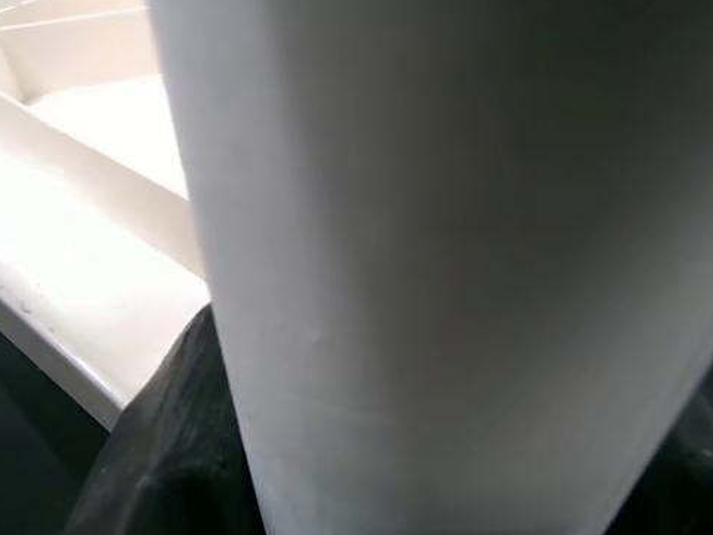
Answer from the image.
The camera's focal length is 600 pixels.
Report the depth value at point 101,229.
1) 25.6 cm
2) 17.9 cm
2

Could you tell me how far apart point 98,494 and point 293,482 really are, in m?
0.018 m

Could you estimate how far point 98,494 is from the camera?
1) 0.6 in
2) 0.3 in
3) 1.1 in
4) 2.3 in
4

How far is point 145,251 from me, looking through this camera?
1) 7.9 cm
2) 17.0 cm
2

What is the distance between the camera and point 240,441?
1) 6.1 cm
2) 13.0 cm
1

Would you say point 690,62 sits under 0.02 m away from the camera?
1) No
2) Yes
1

